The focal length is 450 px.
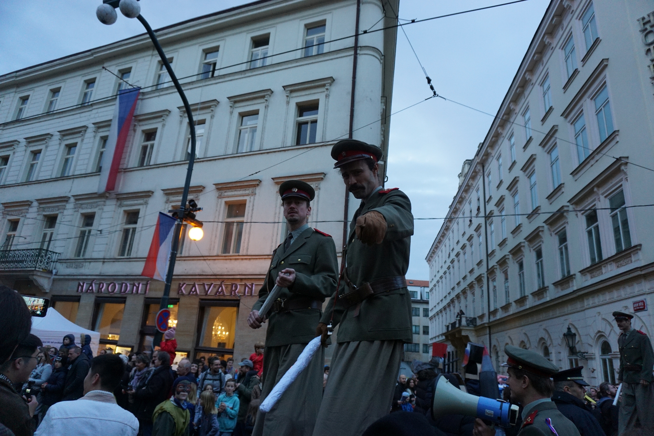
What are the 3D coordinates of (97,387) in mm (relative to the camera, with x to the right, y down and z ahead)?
(-1752, 1292, 3428)

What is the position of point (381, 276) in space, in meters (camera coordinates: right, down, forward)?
(0.30, 0.33, 2.51)

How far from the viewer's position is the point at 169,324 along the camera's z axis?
16406 millimetres

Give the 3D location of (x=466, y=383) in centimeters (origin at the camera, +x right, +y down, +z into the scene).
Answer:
(113, 135, 365)

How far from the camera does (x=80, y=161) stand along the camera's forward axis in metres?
21.3

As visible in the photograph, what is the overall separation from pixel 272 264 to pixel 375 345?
1.56m

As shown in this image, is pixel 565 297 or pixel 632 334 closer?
pixel 632 334

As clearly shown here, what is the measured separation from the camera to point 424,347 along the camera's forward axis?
77938mm

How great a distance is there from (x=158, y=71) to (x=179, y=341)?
1284 centimetres

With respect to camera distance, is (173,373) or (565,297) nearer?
(173,373)

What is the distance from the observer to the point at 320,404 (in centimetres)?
268

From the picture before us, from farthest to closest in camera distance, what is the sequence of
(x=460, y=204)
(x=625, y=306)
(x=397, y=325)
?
1. (x=460, y=204)
2. (x=625, y=306)
3. (x=397, y=325)

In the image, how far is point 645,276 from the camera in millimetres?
12438

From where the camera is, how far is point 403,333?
7.75 feet

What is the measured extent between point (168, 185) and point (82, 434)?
54.3 feet

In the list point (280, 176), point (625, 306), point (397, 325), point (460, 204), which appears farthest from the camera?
point (460, 204)

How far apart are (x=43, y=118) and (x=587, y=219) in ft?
85.4

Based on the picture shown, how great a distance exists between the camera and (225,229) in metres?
17.1

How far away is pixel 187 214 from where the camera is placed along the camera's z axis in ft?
37.1

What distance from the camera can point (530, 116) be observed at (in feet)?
74.5

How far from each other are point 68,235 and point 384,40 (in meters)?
16.4

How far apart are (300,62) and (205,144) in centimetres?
518

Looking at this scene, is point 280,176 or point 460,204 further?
point 460,204
